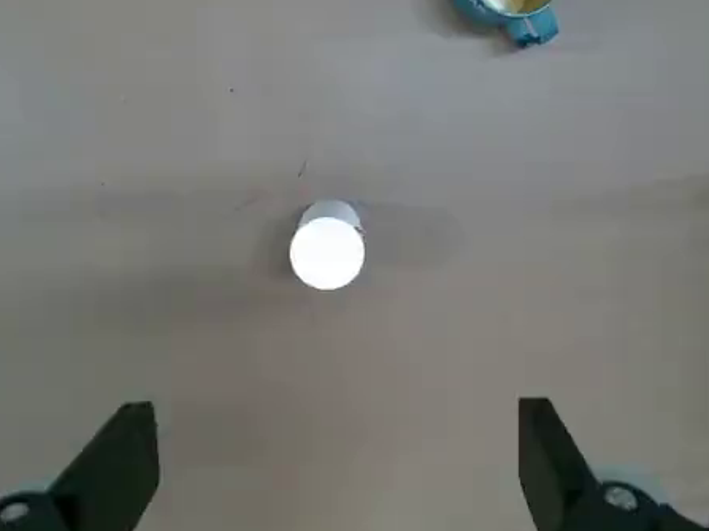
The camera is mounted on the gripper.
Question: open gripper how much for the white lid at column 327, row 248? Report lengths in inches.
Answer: 2.2 in

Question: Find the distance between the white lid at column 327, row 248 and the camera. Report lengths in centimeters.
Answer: 48.2 cm

